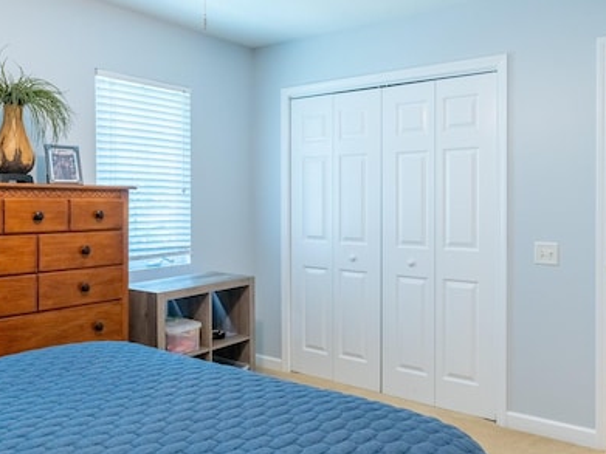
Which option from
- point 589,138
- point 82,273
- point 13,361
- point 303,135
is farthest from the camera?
point 303,135

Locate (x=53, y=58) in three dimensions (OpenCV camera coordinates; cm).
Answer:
(-137, -93, 299)

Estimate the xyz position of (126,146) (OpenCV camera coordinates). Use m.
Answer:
(-1.10, -0.50, 3.43)

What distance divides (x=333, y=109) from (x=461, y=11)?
3.36 ft

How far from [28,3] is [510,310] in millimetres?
3159

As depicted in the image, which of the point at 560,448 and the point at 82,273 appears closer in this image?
the point at 82,273

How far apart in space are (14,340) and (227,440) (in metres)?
1.57

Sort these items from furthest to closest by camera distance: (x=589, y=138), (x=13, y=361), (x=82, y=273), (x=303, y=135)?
(x=303, y=135)
(x=589, y=138)
(x=82, y=273)
(x=13, y=361)

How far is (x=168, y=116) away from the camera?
12.1 ft

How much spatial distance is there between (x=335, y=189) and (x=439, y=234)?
806 millimetres

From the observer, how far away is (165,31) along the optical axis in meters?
3.63

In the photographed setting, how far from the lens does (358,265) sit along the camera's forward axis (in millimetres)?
3976

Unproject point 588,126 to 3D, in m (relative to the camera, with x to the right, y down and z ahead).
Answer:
(1.50, -0.54, 3.12)

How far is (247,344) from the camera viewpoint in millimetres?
3842

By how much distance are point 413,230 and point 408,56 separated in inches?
43.9

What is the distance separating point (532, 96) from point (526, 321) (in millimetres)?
1269

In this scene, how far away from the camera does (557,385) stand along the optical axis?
3276 millimetres

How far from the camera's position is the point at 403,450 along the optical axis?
48.3 inches

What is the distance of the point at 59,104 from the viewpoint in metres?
2.81

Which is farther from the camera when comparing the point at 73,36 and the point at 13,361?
the point at 73,36

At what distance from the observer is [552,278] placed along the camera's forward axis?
3.27m

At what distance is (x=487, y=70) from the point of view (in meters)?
3.41

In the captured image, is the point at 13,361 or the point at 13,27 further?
the point at 13,27
